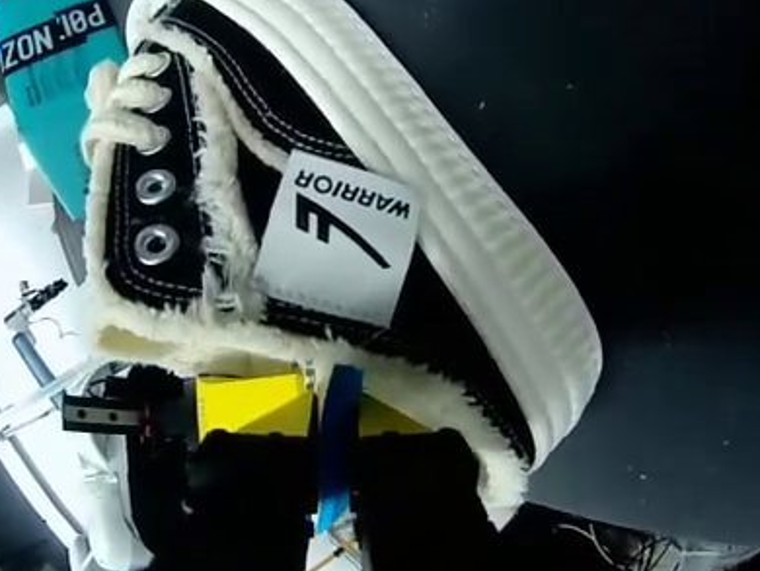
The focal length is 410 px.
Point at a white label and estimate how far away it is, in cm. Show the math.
Position in the image: (342, 232)
Edges: (317, 311), (359, 171)
Apparent span = √((359 - 317)² + (311 - 171)²) = 146 px
True span ≈ 3.6 cm
Depth = focal length · true span / apparent span = 410 · 3.6 / 146 = 10.1 cm
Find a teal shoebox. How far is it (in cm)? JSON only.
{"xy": [55, 26], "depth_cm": 36.3}
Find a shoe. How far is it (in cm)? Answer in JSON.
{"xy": [254, 75], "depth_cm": 11.9}
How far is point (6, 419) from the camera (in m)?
0.931
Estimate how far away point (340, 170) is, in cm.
10.4
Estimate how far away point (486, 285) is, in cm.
9.6
